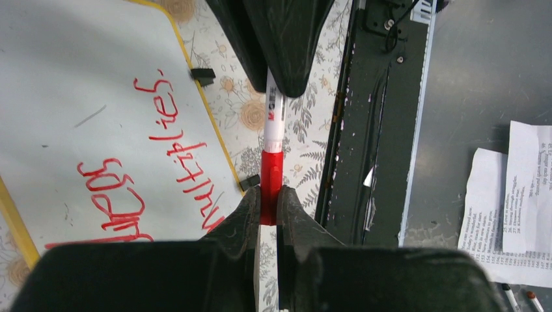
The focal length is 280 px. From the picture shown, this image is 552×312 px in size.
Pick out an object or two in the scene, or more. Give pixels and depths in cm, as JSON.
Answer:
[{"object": "small wood-rimmed whiteboard", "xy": [78, 58], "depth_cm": 22.5}, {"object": "red-capped white marker", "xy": [274, 117], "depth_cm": 13.0}]

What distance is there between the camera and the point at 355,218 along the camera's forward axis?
1.340ft

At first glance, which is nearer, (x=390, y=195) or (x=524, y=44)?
(x=390, y=195)

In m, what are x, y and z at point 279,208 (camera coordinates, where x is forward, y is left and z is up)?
(0.107, -0.001, -0.019)

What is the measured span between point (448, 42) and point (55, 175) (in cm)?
53.3

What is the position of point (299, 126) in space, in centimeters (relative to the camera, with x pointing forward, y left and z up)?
(39.2, -3.0, 4.6)

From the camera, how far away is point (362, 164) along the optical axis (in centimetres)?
41.0

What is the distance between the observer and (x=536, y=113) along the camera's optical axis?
478 mm

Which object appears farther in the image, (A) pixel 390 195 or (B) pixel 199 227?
(A) pixel 390 195

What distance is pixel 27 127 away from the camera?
0.184 metres

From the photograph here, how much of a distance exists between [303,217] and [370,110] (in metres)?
0.354

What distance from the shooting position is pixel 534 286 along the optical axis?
0.471 meters

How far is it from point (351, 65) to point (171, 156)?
0.285m

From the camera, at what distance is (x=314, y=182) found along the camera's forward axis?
0.396 meters

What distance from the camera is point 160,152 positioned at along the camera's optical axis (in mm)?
266

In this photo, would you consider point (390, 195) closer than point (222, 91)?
No

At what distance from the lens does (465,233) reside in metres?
0.443

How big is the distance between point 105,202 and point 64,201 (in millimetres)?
27
